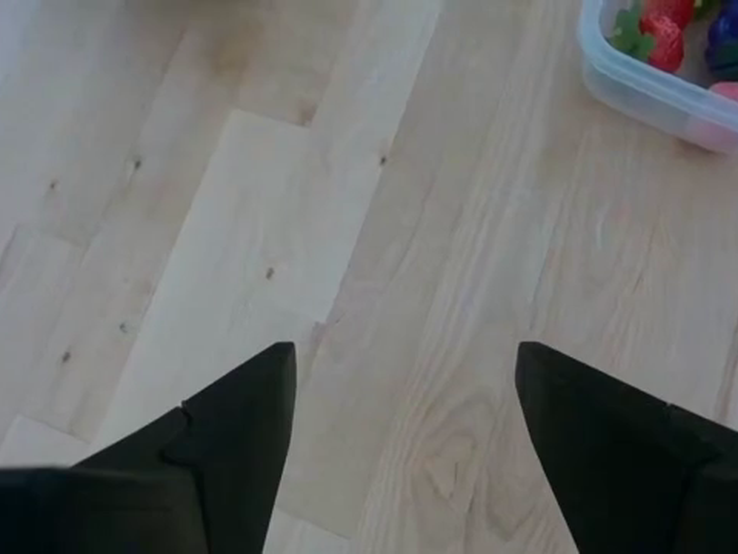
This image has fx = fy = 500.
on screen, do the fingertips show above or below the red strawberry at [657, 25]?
The fingertips appear below the red strawberry at [657, 25] in the image.
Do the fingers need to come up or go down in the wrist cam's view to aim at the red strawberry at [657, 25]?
Up in the wrist-cam view.
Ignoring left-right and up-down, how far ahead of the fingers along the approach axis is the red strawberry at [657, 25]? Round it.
The red strawberry at [657, 25] is 7 inches ahead.
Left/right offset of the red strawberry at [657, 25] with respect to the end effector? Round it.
It's 5 inches right.
